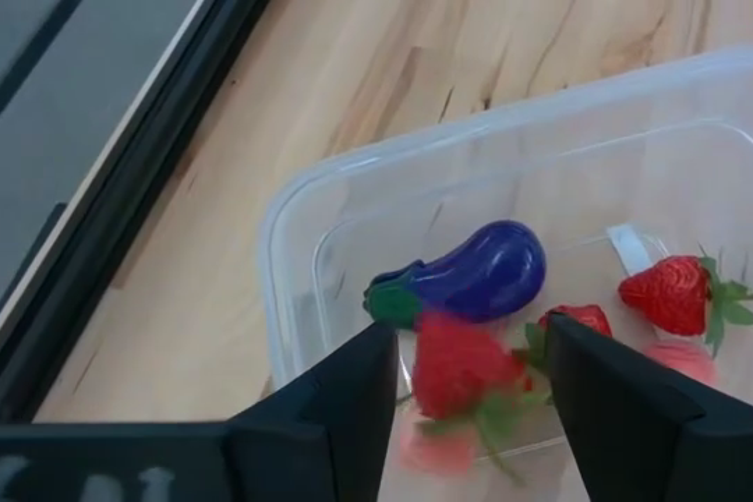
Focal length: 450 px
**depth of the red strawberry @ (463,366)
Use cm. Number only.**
16.5

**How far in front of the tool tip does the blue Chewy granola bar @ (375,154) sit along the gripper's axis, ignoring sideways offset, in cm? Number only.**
Can't see any blue Chewy granola bar.

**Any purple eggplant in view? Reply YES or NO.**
YES.

